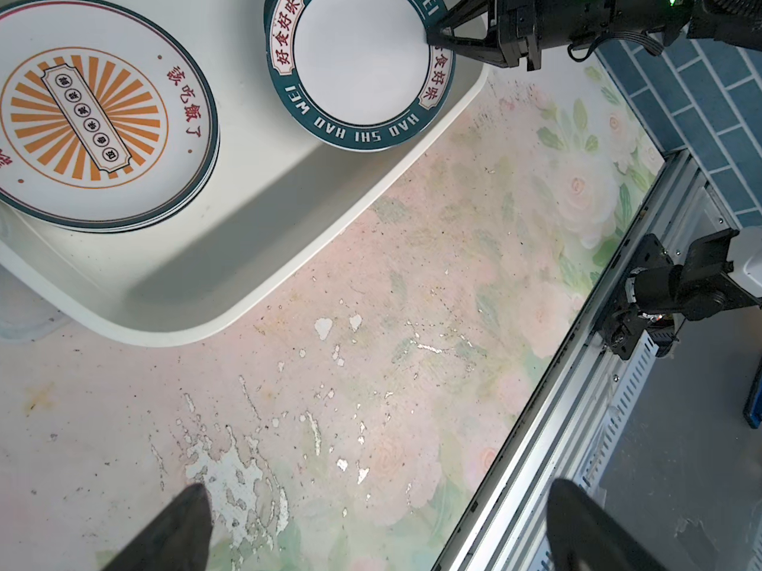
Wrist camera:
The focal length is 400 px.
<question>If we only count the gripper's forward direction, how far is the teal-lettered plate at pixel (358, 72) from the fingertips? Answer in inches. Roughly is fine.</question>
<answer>15 in</answer>
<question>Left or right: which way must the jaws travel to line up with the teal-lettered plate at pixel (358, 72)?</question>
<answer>left</answer>
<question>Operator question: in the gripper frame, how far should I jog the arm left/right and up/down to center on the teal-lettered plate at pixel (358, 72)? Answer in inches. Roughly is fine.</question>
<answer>left 1 in, then up 3 in</answer>
